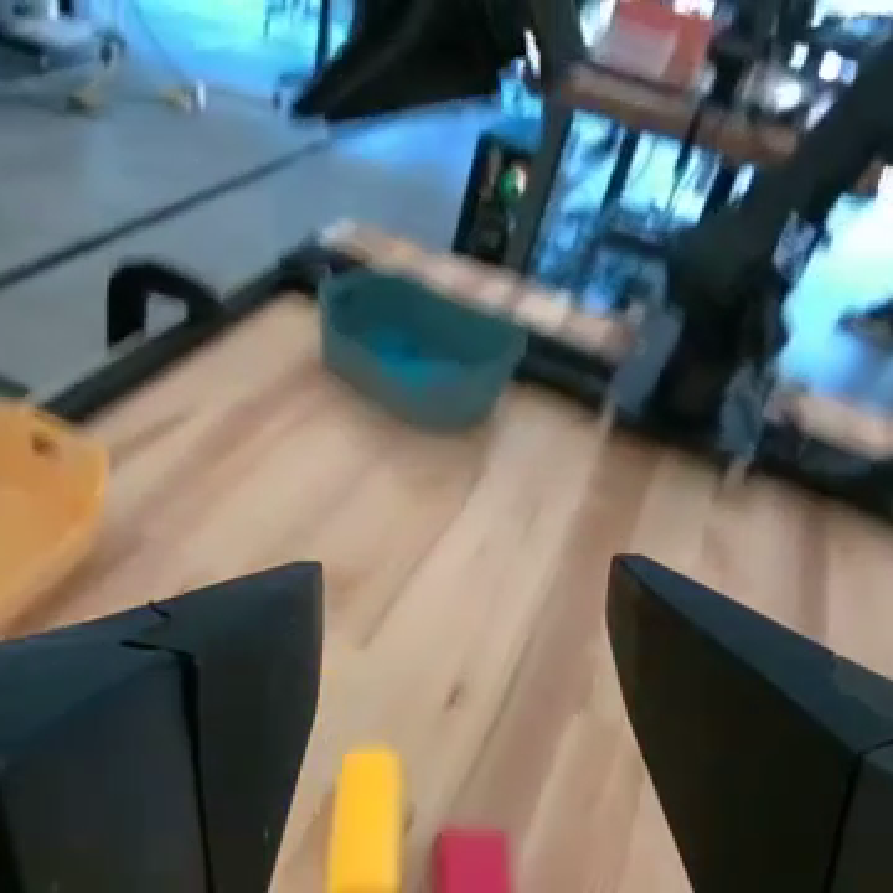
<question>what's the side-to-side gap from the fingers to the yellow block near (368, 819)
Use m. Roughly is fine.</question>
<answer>0.02 metres to the left</answer>
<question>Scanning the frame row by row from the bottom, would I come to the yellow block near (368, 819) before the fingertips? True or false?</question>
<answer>True</answer>
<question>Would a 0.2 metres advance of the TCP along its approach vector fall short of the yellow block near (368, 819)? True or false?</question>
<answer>False</answer>
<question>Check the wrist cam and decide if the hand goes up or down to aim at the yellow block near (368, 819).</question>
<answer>Down</answer>
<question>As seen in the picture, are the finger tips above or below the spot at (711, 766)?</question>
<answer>Above</answer>
